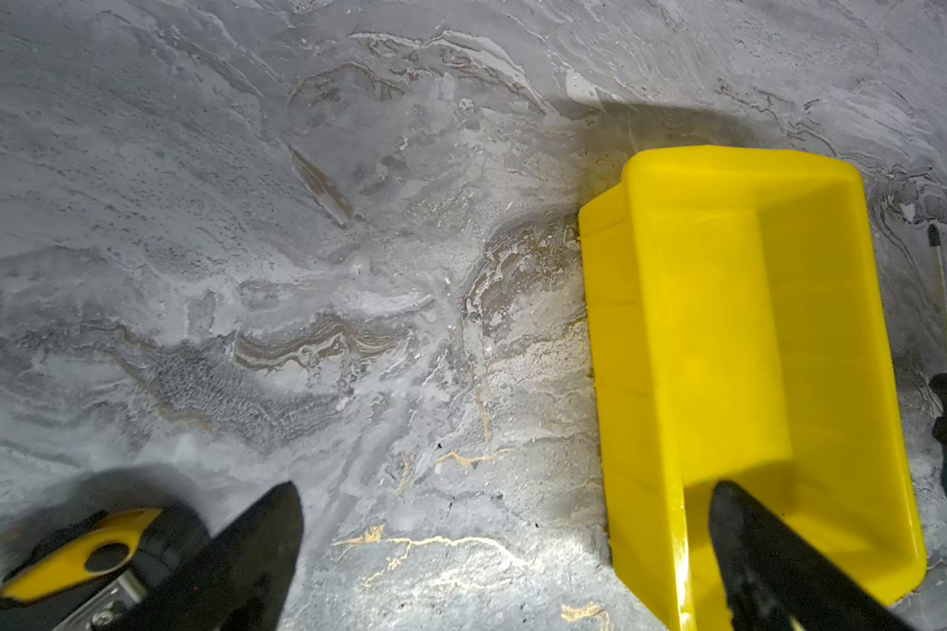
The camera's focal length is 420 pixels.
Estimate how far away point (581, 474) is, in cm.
26.6
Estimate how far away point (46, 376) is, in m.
0.189
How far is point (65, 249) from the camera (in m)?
0.197
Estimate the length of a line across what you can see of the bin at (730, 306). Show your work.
Physical size ≈ 18.3 cm
Opposite edges: (599, 426), (894, 374)
Size in pixels = √((894 - 599)² + (426 - 374)²) = 300 px
